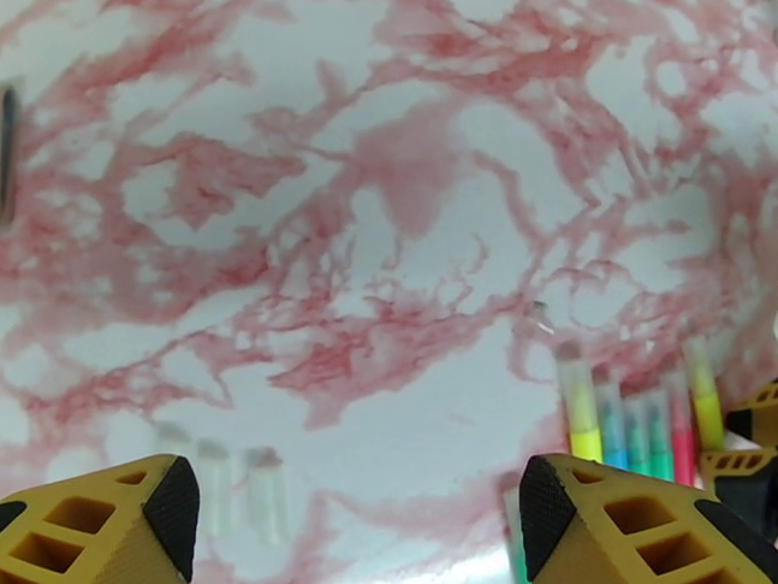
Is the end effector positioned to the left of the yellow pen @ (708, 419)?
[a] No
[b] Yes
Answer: [b] Yes
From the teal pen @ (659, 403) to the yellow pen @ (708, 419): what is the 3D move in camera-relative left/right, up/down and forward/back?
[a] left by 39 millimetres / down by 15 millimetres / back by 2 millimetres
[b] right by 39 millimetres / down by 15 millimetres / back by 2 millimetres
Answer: [b] right by 39 millimetres / down by 15 millimetres / back by 2 millimetres
